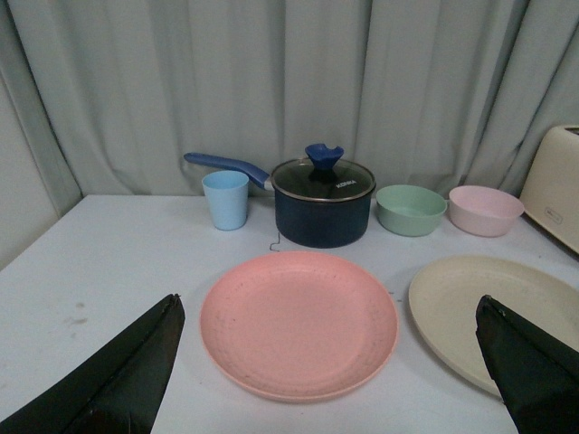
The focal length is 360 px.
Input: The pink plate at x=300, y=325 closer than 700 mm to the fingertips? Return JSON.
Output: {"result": true}
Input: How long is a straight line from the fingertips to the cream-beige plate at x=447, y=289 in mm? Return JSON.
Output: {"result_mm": 425}
